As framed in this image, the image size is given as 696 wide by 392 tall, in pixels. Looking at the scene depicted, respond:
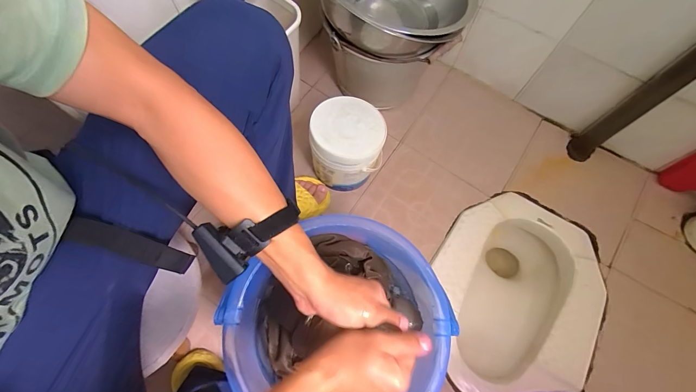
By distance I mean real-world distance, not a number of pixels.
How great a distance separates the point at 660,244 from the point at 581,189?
212 mm

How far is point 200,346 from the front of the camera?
65.6 centimetres

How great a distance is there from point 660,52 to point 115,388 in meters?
1.066

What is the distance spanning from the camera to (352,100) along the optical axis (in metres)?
0.693

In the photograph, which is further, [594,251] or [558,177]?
[558,177]

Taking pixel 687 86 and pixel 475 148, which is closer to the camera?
pixel 687 86

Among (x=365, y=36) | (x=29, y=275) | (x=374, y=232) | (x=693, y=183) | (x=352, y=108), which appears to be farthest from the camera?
(x=693, y=183)

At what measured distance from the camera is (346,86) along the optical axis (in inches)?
33.67

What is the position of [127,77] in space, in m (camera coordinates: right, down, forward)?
(-0.184, -0.098, 0.261)

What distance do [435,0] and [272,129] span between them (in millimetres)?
527

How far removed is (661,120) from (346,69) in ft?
2.415

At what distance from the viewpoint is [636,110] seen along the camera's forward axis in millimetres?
706

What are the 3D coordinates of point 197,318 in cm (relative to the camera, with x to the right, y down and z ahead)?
(-32.6, 26.5, 67.6)

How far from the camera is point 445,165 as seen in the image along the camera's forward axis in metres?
0.843

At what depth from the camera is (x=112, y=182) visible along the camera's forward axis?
40.1cm

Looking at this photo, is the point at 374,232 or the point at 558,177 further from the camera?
the point at 558,177

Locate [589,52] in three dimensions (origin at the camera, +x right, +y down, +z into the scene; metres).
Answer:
(0.544, -0.323, 0.705)

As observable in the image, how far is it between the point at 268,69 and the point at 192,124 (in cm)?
12.9

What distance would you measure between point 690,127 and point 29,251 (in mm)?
1134

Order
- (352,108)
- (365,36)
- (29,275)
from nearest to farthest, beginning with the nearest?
(29,275) → (365,36) → (352,108)

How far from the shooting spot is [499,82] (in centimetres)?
87.5

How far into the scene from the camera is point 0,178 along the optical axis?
0.805ft

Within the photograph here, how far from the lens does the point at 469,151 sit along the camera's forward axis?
861 mm
